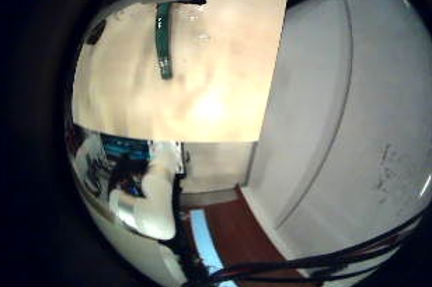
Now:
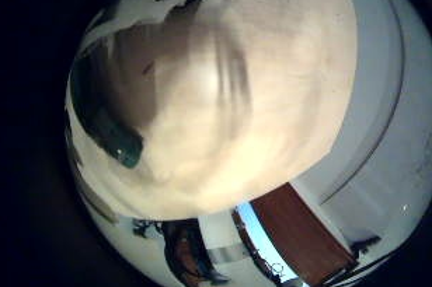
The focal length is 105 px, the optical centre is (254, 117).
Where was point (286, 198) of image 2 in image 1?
[241, 216]
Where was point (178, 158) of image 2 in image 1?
[179, 85]
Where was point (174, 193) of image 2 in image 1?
[165, 103]
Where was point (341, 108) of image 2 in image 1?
[255, 102]
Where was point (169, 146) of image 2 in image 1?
[180, 80]
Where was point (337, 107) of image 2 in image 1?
[249, 98]
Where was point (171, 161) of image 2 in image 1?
[177, 85]
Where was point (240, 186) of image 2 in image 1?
[191, 115]
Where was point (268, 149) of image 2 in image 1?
[207, 98]
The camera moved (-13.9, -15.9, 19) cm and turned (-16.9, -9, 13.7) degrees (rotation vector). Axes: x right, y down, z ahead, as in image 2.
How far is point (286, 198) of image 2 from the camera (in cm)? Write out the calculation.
Same point in image 1: (241, 216)
Lens distortion: too large to triangulate
Depth ≈ 114.0 cm
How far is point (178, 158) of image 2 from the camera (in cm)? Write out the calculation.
Same point in image 1: (179, 85)
Lens distortion: too large to triangulate
Depth ≈ 7.7 cm
